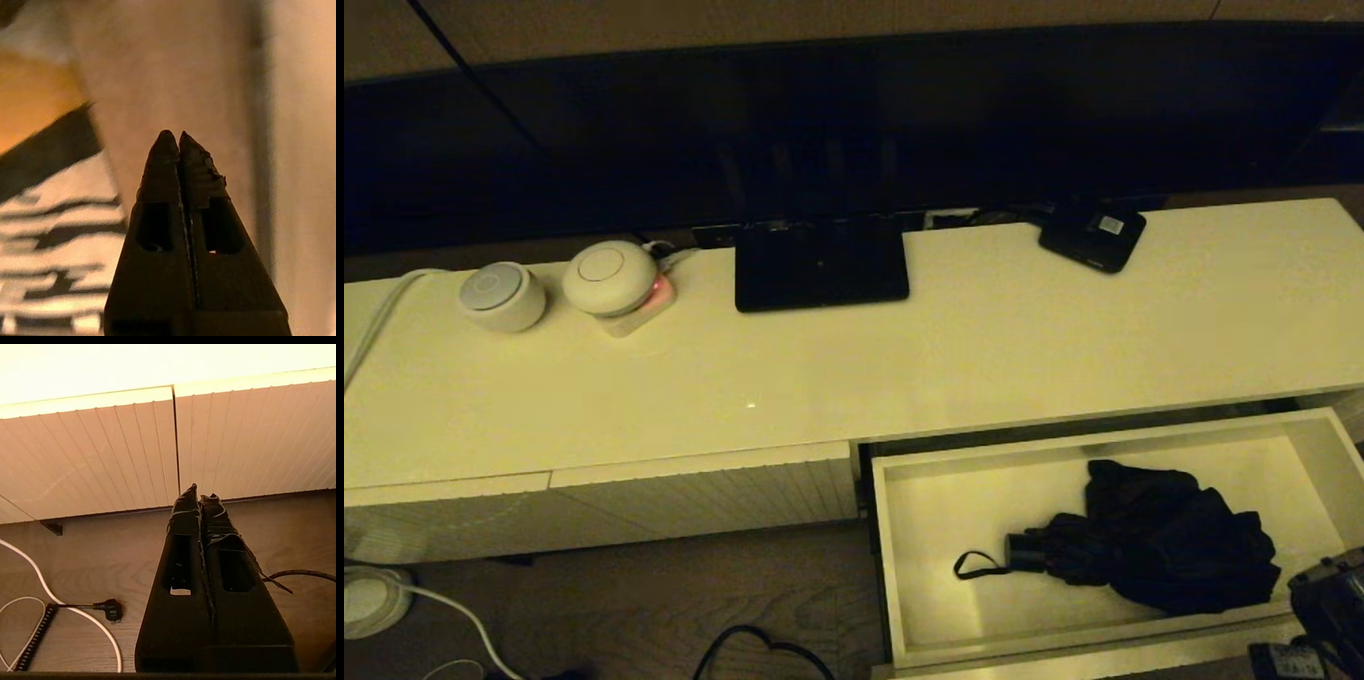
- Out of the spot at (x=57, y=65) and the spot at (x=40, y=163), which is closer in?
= spot at (x=57, y=65)
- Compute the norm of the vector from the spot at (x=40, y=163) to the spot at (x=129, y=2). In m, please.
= 0.333
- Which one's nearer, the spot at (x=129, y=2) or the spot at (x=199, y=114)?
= spot at (x=129, y=2)
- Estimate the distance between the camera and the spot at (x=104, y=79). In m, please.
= 0.545
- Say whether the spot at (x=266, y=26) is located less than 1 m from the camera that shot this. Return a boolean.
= true
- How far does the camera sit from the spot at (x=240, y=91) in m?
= 0.552
